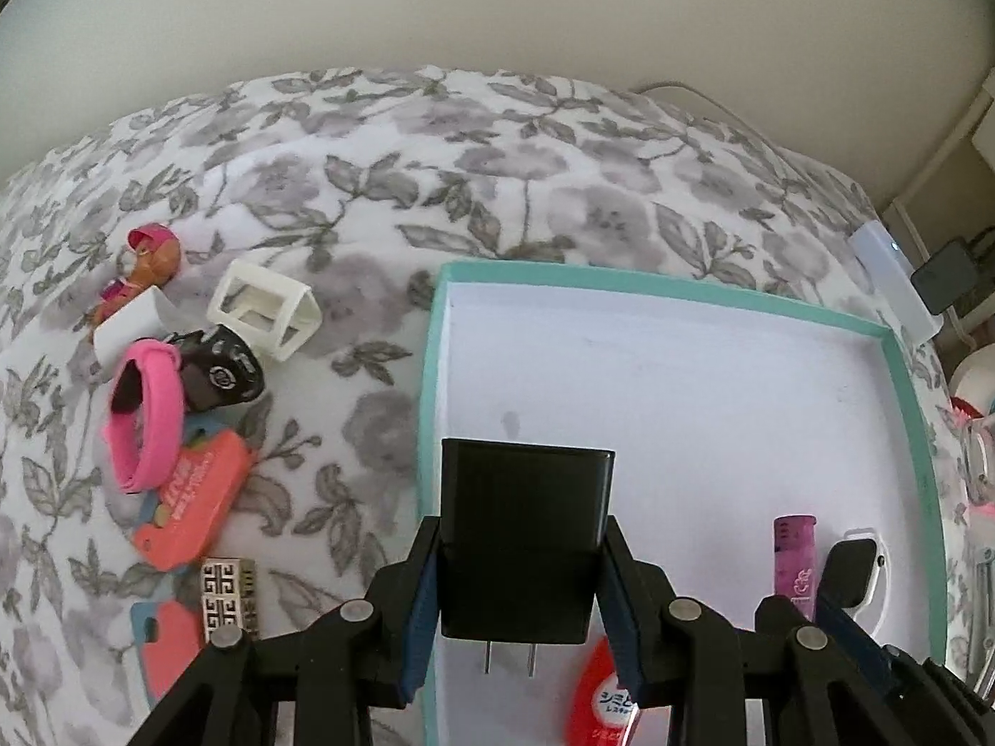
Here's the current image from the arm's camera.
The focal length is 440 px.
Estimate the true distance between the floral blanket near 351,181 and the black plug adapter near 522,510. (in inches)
Straight line: 9.3in.
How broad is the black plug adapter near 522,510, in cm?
3.8cm, roughly.
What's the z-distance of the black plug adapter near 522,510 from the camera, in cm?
Its depth is about 9.9cm.
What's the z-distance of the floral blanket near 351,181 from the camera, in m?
0.232m, roughly.
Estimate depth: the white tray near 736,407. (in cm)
I'd estimate 20.2cm.
